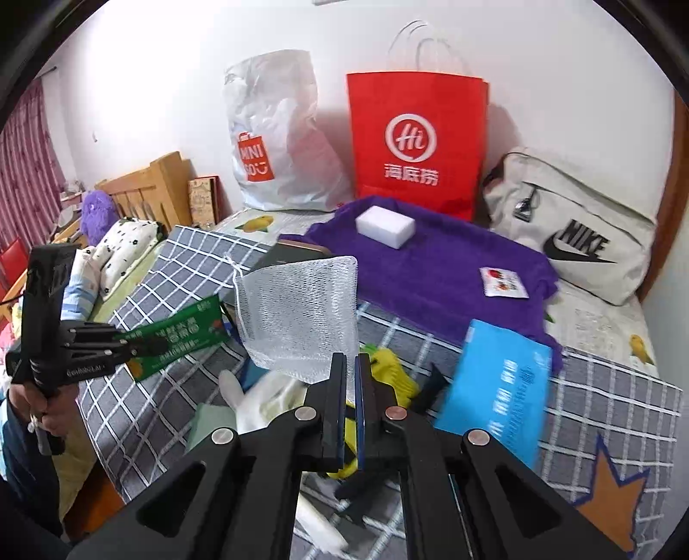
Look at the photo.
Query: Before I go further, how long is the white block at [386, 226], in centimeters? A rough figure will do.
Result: 9 centimeters
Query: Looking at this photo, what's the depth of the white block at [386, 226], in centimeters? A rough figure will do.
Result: 39 centimeters
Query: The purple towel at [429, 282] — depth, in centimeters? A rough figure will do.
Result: 34 centimeters
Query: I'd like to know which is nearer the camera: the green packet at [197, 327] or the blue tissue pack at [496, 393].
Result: The blue tissue pack
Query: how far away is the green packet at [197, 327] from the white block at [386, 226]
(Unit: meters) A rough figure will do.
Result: 0.29 meters
